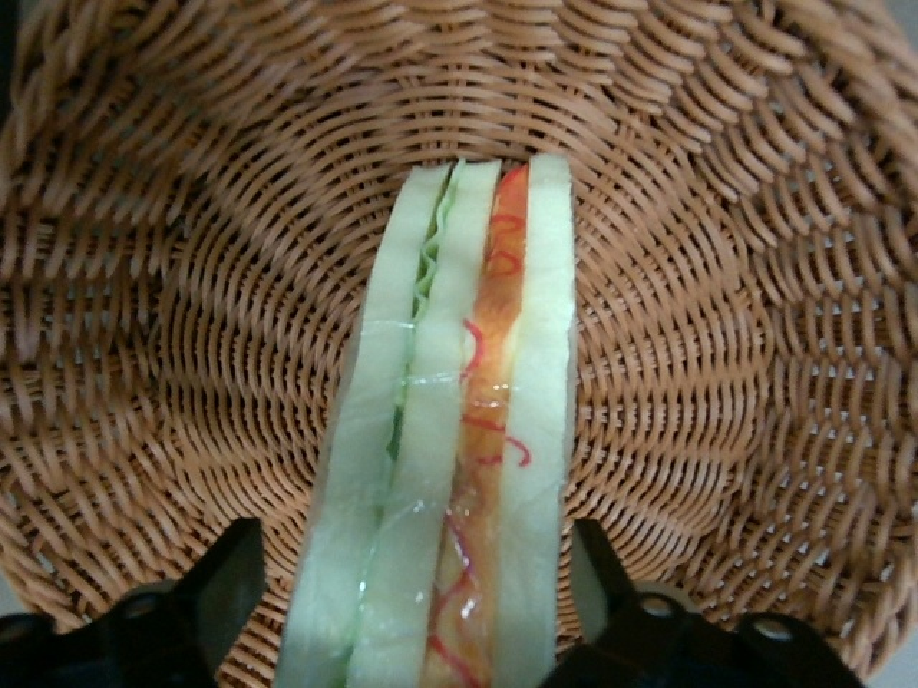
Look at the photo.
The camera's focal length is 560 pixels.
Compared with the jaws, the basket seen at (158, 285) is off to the left.
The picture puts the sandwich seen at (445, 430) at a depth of 116 millimetres.
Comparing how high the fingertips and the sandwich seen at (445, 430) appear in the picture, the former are lower.
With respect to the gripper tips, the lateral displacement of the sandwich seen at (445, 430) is 8 millimetres to the right.
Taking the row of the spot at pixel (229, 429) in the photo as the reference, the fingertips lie below it.
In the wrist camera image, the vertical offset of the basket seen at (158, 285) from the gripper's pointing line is 69 millimetres up.
